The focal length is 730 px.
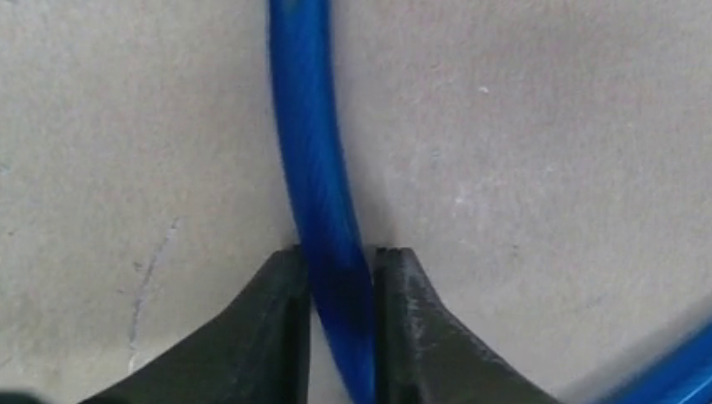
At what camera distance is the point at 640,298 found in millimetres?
171

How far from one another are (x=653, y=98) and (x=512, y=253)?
0.149ft

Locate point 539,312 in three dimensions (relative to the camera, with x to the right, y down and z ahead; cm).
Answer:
(4.3, 2.5, 16.8)

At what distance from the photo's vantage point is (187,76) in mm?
135

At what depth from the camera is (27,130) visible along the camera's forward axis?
13.5cm

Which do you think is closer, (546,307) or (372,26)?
(372,26)

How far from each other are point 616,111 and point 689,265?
45 mm

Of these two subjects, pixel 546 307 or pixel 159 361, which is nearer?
pixel 159 361

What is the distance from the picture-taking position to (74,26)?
129mm

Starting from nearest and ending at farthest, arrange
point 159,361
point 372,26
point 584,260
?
point 159,361 < point 372,26 < point 584,260

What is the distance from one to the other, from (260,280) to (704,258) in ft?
0.359

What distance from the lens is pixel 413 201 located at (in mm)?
152

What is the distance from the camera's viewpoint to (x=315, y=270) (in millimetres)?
148

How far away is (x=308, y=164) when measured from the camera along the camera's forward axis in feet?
0.456

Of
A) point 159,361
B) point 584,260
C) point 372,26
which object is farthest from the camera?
point 584,260

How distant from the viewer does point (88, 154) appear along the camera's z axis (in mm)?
138

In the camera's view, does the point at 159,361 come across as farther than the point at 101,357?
No

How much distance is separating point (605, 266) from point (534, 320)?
2.0 cm

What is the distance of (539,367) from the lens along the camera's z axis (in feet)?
0.571

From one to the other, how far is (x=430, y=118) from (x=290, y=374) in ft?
0.219

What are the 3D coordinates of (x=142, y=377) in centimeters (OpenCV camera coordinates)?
(-2.5, 2.0, 8.7)

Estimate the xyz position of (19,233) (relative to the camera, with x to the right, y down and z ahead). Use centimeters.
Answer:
(-6.5, 0.6, 14.2)
